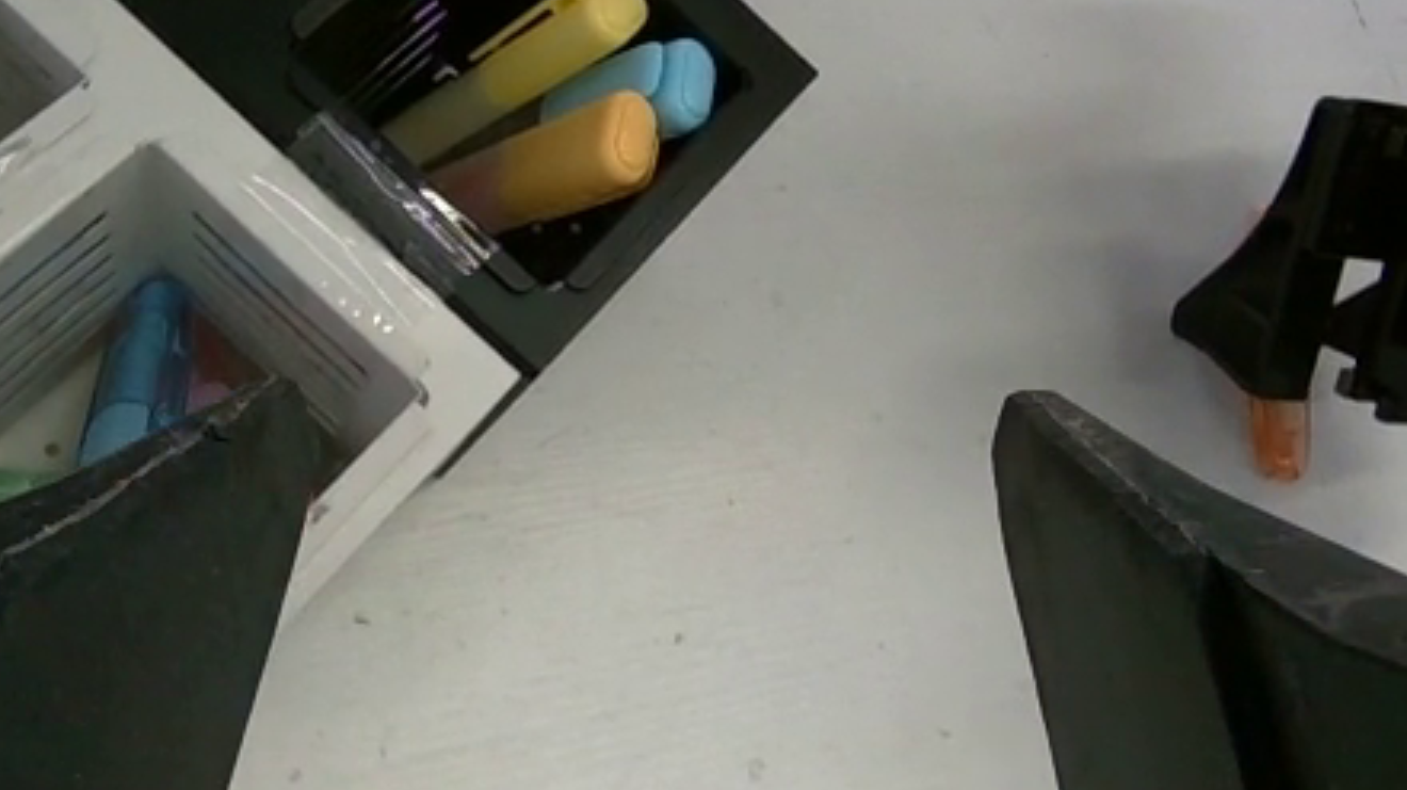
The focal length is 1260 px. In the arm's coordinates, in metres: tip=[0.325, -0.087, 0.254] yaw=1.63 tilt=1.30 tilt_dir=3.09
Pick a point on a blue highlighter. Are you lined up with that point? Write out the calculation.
Blue highlighter: pixel (669, 71)
Where the gripper would land if lowered straight down: (374, 637)
Gap right in the image ≈ 0.039 m
Gap up in the image ≈ 0.114 m
Image right, in the arm's axes = (cos(yaw), sin(yaw)) = (cos(1.63), sin(1.63)) = (-0.059, 0.998)
Image up, in the arm's axes = (-sin(yaw), cos(yaw)) = (-0.998, -0.059)
Move = gap right * image right + gap up * image up = 0.039 * (-0.059, 0.998) + 0.114 * (-0.998, -0.059) = (-0.116, 0.032) m
Goal = tip + move = (0.325, -0.087) + (-0.116, 0.032) = (0.209, -0.055) m
Distance to move = sqrt((-0.116)^2 + 0.032^2) = 0.120 m
Lined up (within 0.02 m)? 0.120 >= 0.02, so no
